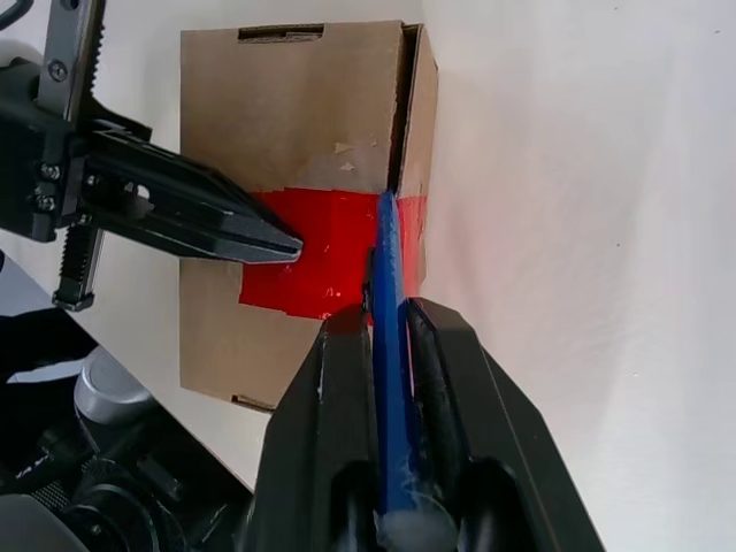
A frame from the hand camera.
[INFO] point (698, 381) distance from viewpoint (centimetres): 19.2
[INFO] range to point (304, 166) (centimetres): 16.1
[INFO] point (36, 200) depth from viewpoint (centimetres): 14.2
